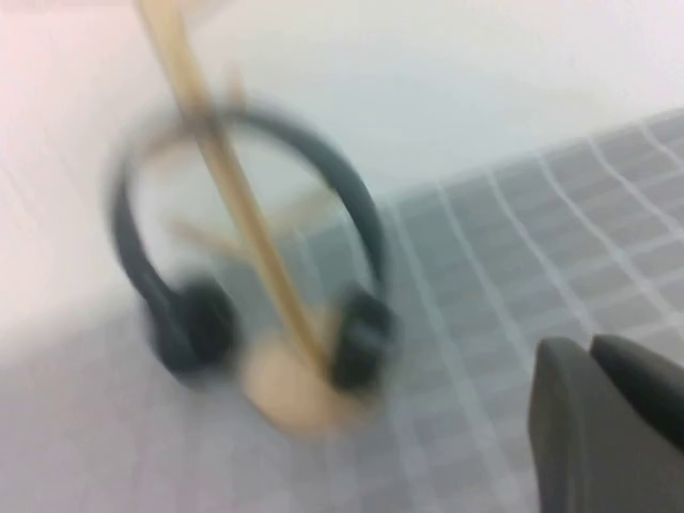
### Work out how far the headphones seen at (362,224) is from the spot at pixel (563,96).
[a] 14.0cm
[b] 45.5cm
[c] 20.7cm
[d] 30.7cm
d

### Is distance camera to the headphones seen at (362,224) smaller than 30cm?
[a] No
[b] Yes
a

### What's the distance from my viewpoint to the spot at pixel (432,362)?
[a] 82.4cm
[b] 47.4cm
b

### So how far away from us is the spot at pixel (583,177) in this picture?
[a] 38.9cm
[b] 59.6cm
b

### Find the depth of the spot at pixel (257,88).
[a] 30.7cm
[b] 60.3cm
b

